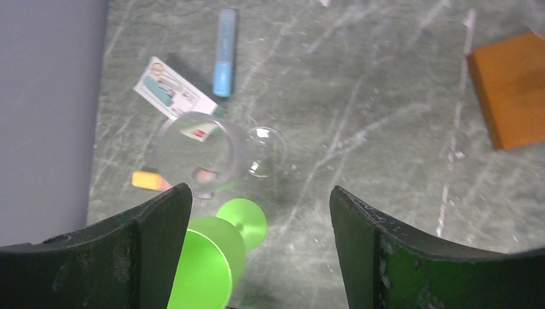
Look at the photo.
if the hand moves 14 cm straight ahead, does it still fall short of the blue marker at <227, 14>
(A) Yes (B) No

A

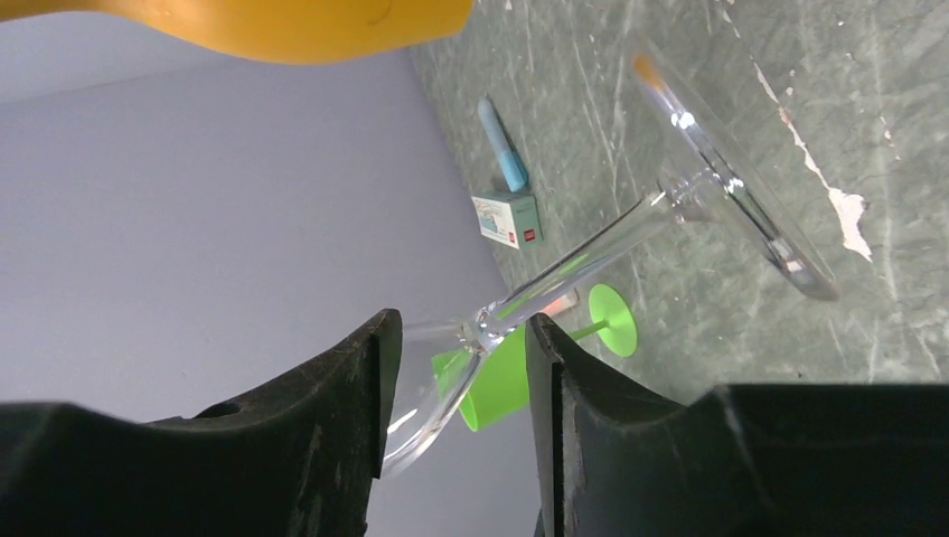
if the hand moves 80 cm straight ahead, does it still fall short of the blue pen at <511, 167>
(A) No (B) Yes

A

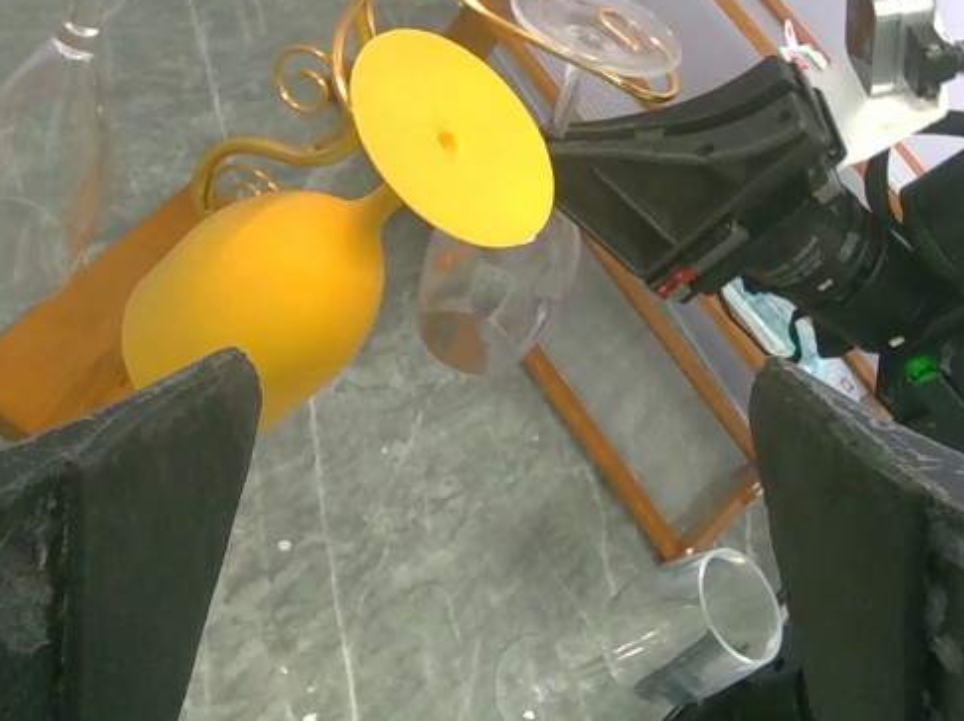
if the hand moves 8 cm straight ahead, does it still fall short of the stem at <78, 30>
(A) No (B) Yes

B

